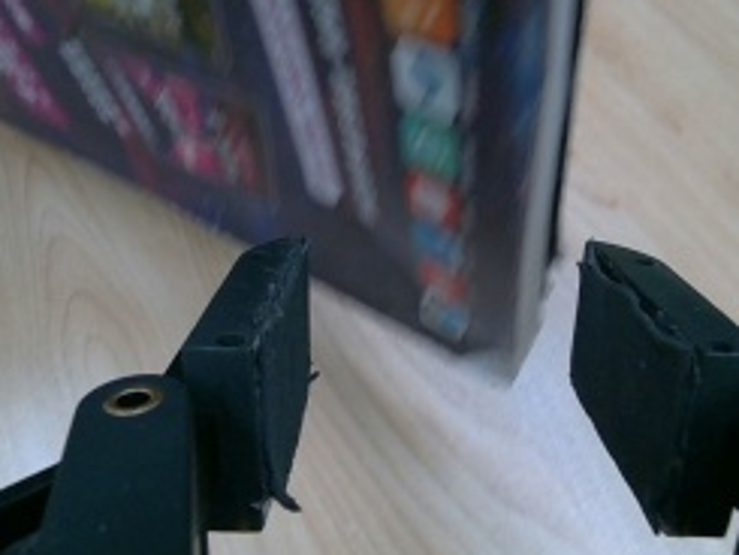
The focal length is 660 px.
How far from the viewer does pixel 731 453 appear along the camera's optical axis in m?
0.072

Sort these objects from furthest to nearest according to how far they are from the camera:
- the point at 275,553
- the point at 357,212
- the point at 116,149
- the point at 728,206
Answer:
1. the point at 728,206
2. the point at 116,149
3. the point at 275,553
4. the point at 357,212

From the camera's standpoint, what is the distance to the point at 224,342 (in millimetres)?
75

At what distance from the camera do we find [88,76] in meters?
0.225

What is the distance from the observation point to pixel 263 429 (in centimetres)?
7.5

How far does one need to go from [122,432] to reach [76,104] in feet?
0.690

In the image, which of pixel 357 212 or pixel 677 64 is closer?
pixel 357 212

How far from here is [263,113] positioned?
18.5 cm

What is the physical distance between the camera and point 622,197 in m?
0.295

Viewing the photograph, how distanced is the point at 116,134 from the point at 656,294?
21.5 centimetres

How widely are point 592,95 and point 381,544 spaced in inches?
9.28

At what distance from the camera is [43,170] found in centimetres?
29.4

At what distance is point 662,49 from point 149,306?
28.9cm

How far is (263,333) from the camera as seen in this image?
0.248ft

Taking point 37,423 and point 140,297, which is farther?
point 140,297

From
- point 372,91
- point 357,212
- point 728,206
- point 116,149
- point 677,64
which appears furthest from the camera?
point 677,64

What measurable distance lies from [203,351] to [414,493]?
0.174 m

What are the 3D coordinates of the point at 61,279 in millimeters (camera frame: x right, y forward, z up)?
(-124, 267, -1)

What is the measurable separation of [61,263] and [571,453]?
0.701ft

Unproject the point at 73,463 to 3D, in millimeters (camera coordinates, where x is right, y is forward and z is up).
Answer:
(-27, 61, -17)

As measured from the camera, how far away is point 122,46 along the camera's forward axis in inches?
7.86

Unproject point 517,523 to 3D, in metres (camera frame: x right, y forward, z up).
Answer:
(0.051, 0.225, -0.085)
